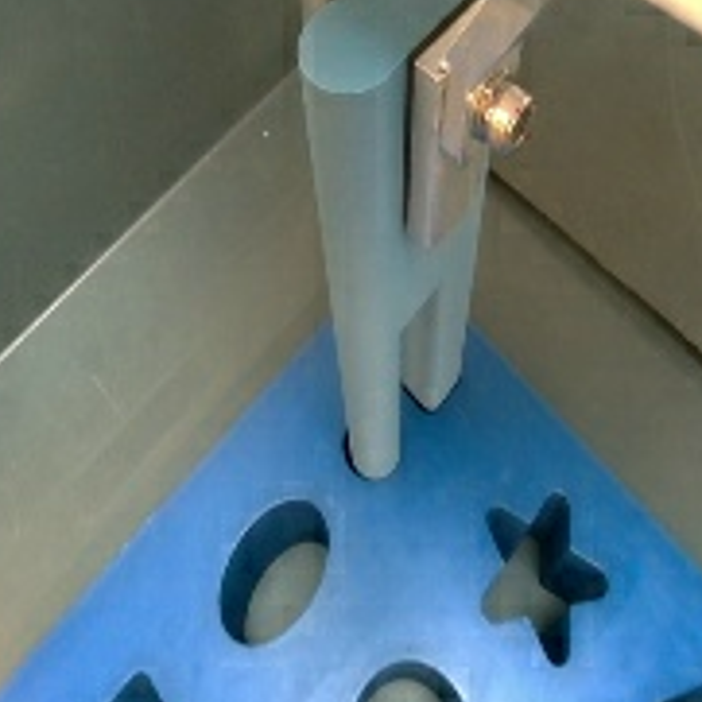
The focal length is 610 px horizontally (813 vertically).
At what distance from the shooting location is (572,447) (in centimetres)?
23.8

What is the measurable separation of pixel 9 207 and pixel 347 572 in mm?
213

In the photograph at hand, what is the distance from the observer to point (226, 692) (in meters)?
0.215

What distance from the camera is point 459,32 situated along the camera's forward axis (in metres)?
0.110

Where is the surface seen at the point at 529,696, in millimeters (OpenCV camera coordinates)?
(61, 88, 209)

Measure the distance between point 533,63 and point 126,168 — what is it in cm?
22.6

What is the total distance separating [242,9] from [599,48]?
19.6 cm

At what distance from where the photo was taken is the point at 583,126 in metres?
0.307

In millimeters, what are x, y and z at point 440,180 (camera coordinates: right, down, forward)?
(20, -28, 131)

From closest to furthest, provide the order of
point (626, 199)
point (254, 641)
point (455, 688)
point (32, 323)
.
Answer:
point (455, 688) < point (254, 641) < point (626, 199) < point (32, 323)

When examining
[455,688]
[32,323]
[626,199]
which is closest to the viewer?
[455,688]

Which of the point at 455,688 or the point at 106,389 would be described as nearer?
the point at 455,688

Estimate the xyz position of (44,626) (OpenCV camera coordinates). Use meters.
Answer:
(-0.134, 0.090, 0.273)

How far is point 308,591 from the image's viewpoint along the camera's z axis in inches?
10.49

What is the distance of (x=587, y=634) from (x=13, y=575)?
0.244 m

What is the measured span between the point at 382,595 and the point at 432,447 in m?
0.047

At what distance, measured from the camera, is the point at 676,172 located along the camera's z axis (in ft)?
0.940

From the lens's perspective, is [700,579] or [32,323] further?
[32,323]

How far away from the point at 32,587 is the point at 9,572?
0.043 ft

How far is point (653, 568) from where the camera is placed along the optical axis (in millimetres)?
221

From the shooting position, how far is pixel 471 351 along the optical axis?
0.254m

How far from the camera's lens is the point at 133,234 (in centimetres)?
34.4

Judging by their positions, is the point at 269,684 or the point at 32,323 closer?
the point at 269,684
